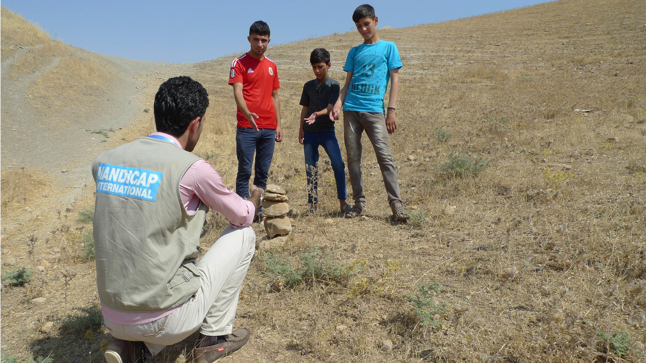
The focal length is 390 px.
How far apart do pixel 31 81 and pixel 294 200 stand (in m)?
11.1

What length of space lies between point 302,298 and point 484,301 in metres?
1.25

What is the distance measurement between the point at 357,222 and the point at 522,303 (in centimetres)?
186

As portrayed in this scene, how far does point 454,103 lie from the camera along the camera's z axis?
10.2m

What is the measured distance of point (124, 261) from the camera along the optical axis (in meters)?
1.80

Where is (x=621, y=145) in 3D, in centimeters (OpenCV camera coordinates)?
(406, -48, 530)

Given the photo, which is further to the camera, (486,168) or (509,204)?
(486,168)

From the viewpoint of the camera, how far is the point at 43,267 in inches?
142

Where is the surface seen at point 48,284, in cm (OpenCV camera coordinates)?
(-235, 88, 333)

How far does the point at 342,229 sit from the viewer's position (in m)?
3.98

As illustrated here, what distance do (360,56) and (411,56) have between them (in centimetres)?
1677

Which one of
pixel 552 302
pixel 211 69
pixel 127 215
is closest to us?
pixel 127 215

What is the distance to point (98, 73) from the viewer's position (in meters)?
14.9

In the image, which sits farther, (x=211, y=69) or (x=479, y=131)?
(x=211, y=69)

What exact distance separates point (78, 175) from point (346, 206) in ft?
17.7

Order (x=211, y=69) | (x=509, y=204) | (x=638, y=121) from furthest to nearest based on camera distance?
(x=211, y=69) → (x=638, y=121) → (x=509, y=204)

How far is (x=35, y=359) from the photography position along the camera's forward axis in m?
2.39

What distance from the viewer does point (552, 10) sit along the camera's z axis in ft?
87.9

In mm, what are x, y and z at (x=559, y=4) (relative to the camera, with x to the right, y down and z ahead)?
(17533, -13126, 28828)

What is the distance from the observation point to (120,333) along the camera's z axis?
6.32ft

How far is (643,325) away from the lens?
2.04 meters

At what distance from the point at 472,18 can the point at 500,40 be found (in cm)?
1182

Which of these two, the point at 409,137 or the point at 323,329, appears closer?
the point at 323,329
